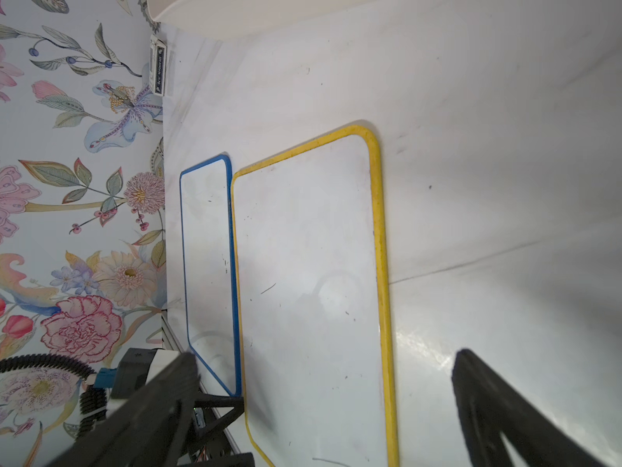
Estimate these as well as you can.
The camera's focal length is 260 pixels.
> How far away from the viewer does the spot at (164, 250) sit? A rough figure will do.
It's roughly 0.67 meters from the lens.
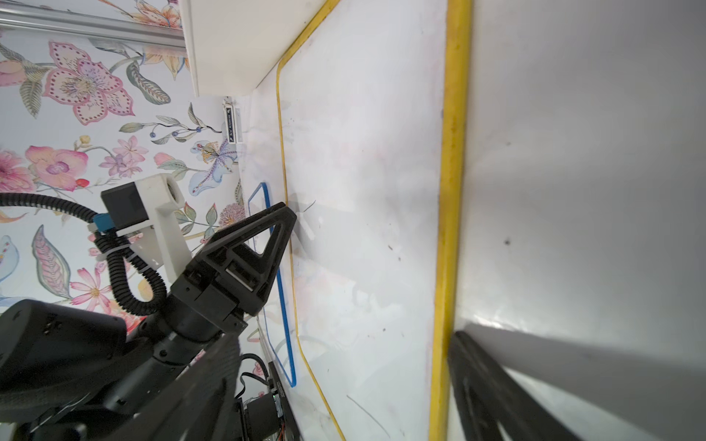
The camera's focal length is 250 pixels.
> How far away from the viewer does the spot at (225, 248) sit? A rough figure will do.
It's roughly 0.20 meters from the lens.
